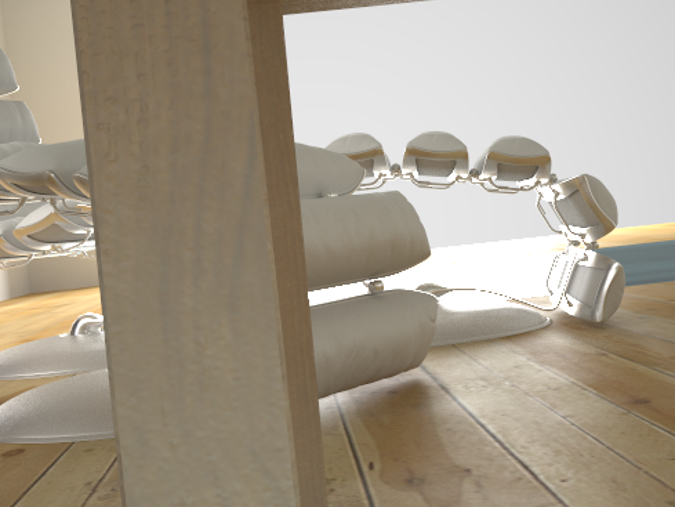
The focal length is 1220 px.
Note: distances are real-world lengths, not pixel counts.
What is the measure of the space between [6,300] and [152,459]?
7396mm

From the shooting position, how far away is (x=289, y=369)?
0.70m

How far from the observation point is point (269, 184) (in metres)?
0.69

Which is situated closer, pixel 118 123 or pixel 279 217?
pixel 118 123

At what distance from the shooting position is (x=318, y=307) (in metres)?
1.76

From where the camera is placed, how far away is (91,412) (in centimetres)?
174

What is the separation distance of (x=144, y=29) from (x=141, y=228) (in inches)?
1.8

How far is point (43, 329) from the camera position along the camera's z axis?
4.23m

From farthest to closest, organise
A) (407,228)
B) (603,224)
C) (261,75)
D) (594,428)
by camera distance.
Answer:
1. (603,224)
2. (407,228)
3. (594,428)
4. (261,75)

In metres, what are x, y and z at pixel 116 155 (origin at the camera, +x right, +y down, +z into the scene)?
(-0.05, -0.02, 0.28)

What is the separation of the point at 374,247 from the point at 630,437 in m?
0.59

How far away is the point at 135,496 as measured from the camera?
0.28 m

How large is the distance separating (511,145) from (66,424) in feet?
3.50

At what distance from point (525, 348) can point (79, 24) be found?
6.48 feet

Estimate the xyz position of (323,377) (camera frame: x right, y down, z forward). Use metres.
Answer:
(-0.02, 0.17, 1.68)

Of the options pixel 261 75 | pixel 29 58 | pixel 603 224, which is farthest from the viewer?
pixel 29 58

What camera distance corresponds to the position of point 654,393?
159 cm

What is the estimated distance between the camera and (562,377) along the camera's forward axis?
5.91ft

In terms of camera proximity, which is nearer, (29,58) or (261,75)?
(261,75)

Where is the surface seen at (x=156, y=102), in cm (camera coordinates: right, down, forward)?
(-4, -3, 28)

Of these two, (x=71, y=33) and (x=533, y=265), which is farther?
(x=71, y=33)

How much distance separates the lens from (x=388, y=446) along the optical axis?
4.64 feet

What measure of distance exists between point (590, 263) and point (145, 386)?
2.22 metres
